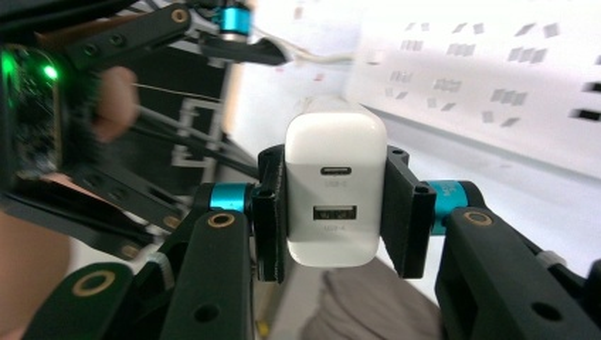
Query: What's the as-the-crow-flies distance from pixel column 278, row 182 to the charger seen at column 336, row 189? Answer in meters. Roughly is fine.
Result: Approximately 0.02 meters.
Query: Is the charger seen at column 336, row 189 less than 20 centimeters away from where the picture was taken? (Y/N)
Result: Y
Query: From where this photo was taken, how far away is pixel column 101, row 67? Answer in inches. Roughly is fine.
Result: That's 5 inches.
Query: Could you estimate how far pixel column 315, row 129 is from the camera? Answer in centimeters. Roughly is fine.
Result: 9 centimeters, roughly.
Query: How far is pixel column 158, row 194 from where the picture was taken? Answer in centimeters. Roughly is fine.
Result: I'd say 15 centimeters.
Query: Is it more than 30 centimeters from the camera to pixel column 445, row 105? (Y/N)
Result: N
